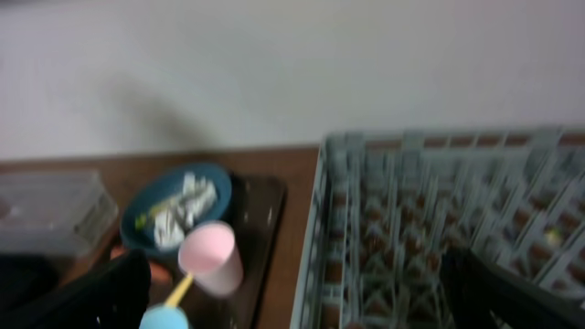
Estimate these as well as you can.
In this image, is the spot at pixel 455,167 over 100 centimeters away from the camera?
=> no
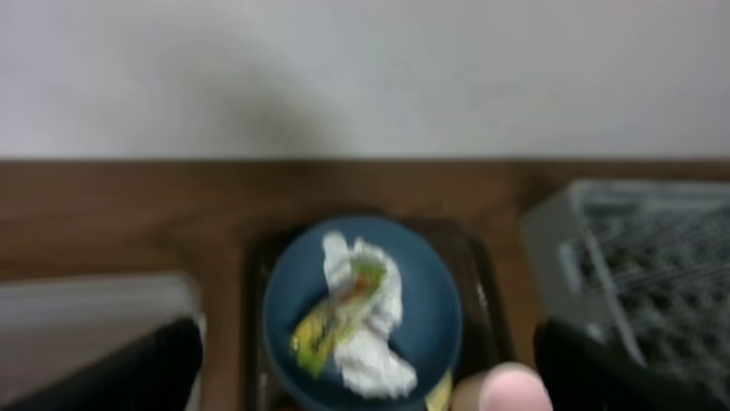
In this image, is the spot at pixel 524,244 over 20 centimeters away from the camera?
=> yes
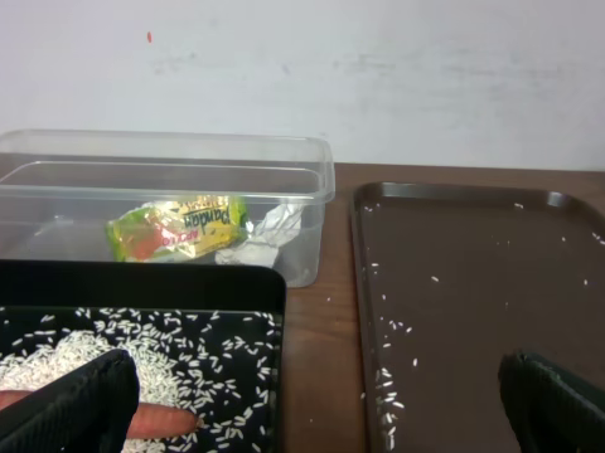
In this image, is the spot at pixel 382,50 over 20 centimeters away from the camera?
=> yes
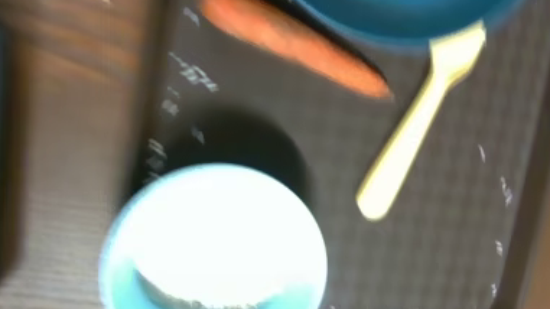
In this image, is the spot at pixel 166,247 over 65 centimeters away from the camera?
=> no
